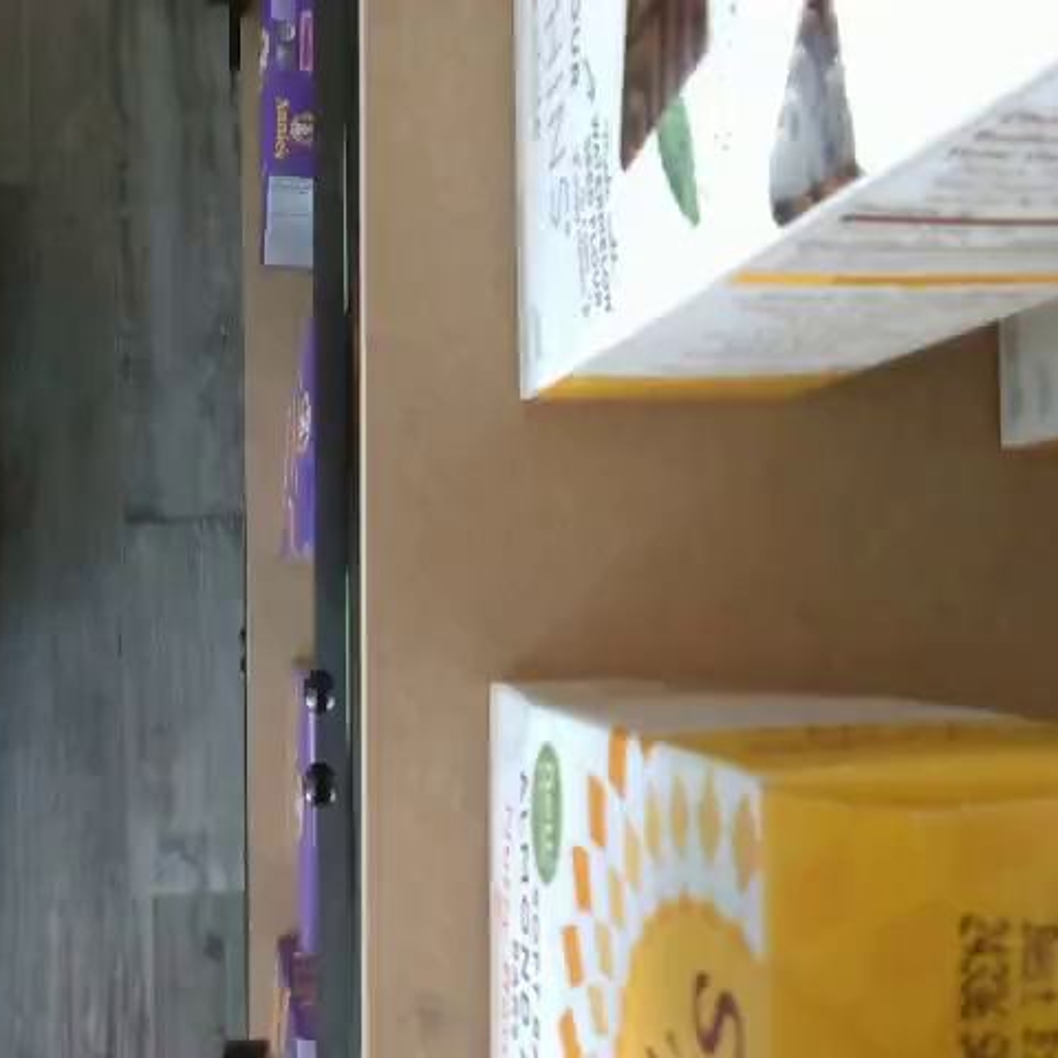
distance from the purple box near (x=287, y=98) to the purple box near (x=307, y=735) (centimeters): 33.9
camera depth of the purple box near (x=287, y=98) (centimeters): 70.6
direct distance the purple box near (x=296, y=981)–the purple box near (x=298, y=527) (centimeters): 27.6
